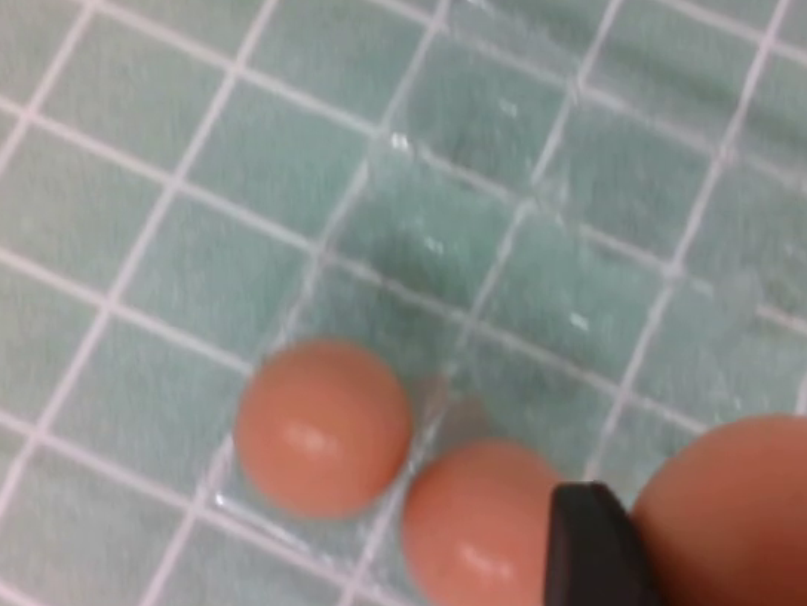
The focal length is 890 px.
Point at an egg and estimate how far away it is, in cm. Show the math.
Position in the image: (324, 432)
Edges: (261, 490), (385, 365)
Span in the image = √((385 − 261)² + (490 − 365)²) = 176 px
Actual span ≈ 4.2 cm
Distance = focal length × actual span ÷ span in the image = 890 × 4.2 ÷ 176 = 21.2 cm
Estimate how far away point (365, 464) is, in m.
0.212
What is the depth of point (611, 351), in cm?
26.4
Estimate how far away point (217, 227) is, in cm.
26.5
